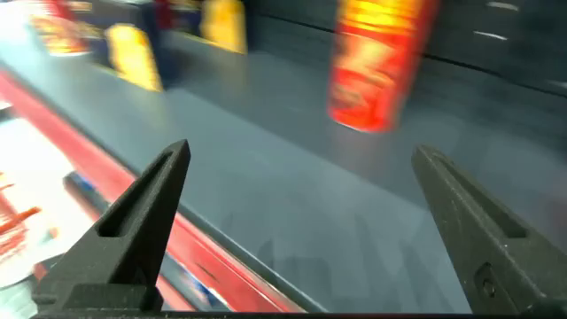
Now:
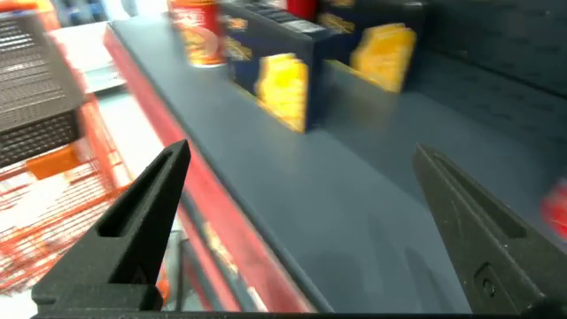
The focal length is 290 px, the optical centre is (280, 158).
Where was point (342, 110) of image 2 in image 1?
[197, 72]
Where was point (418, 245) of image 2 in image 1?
[246, 147]
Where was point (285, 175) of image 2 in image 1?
[145, 123]
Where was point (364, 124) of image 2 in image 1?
[215, 79]
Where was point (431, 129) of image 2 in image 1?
[268, 75]
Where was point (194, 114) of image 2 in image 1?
[60, 94]
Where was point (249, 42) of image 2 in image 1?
[94, 20]
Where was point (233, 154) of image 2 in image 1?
[98, 117]
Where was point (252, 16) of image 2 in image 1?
out of view
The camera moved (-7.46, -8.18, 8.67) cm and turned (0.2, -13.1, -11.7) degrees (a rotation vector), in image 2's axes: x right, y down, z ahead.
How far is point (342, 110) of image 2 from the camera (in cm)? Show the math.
Match in image 1: (197, 72)
Lens distortion: small
With the camera's turn undone = (197, 72) rotated by (-0.2, 13.1, 11.7) degrees = (283, 68)
Disparity in x = 283 - 342 = -59 px
Pixels from centre = 283 - 280 = 3 px
Depth = (focal length · move right - pixels from centre · move ahead) / disparity = (290 · (-7.46) - 3 · 8.67) / (-59) = (-2163.4 - 26.01) / (-59) = -2189.41 / (-59) = 37.1 cm
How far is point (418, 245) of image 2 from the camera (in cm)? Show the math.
Match in image 1: (246, 147)
Lens distortion: small
With the camera's turn undone = (246, 147) rotated by (-0.2, 13.1, 11.7) degrees = (315, 148)
Disparity in x = 315 - 418 = -103 px
Pixels from centre = 315 - 280 = 35 px
Depth = (focal length · move right - pixels from centre · move ahead) / disparity = (290 · (-7.46) - 35 · 8.67) / (-103) = (-2163.4 - 303.45) / (-103) = -2466.85 / (-103) = 23.9 cm
